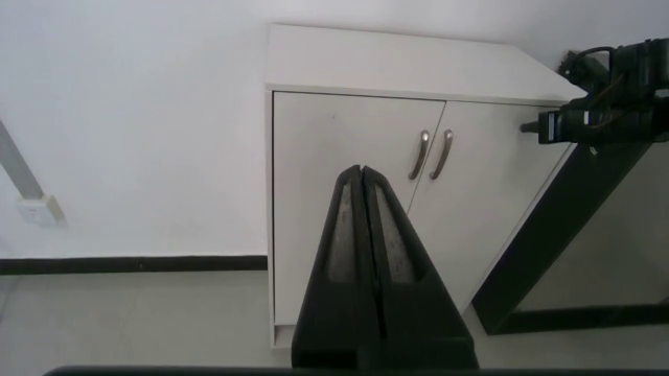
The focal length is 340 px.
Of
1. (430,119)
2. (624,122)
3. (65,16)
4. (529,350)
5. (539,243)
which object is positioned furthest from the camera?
(529,350)

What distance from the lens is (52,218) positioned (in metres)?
0.90

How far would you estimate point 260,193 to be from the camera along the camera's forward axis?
958 millimetres

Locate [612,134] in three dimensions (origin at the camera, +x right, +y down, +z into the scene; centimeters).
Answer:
(34.5, -7.1, 42.0)

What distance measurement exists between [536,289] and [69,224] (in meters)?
1.31

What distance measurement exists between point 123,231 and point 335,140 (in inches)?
31.36

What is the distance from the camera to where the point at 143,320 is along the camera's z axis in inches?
39.48

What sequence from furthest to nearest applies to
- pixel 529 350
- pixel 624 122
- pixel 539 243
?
pixel 529 350
pixel 539 243
pixel 624 122

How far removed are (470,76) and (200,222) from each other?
80.9cm

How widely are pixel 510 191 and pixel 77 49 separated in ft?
2.94

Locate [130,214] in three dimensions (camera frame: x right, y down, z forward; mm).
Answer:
(-569, 64, 952)

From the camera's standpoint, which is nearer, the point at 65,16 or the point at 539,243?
the point at 65,16

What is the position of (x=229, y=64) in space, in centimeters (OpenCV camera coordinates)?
(-22.1, -27.2, 72.5)

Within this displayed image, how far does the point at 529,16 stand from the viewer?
2.408ft

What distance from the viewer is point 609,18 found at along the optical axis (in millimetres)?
757

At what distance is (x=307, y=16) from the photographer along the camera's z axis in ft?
2.25

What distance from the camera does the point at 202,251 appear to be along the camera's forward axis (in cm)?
108.3

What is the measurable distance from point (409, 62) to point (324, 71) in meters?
0.17

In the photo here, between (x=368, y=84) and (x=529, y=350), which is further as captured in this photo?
(x=529, y=350)

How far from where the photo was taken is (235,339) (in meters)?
0.99

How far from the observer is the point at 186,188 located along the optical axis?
0.92 metres

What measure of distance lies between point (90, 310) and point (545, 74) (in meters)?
1.30

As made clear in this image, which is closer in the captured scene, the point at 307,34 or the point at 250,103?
the point at 307,34
